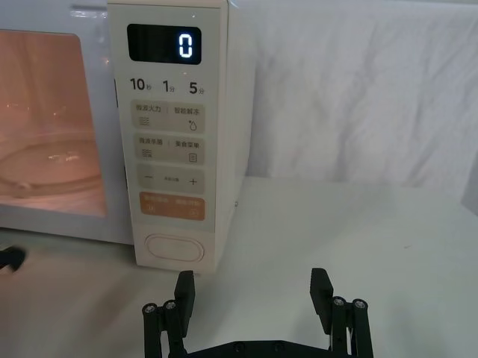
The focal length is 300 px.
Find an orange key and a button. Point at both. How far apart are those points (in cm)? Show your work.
Orange key: pixel (171, 205), depth ~ 25.8 cm
Button: pixel (172, 247), depth ~ 27.9 cm
Offset in the image plane ~ 4.2 cm
Depth offset = 27.9 - 25.8 = 2.1 cm
Straight-line distance = sqrt(offset in the image plane**2 + depth offset**2) = sqrt(4.2**2 + 2.1**2) = 4.7 cm
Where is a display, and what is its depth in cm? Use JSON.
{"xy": [165, 43], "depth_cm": 20.3}
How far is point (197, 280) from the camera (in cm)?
30.0
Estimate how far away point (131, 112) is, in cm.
22.7
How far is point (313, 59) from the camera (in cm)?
52.2
